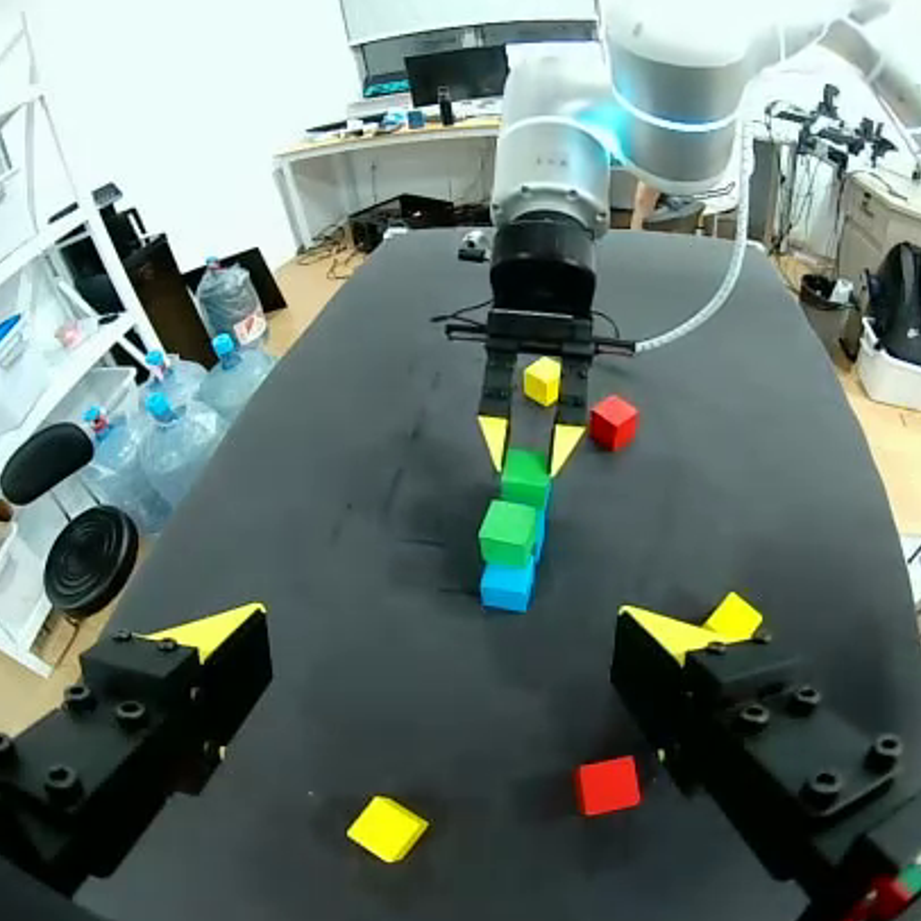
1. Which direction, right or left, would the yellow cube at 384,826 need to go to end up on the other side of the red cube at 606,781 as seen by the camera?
Right.
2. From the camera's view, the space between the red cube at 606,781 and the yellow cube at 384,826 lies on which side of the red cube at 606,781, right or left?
Left.
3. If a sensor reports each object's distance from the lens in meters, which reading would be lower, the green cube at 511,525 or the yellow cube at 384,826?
The yellow cube.
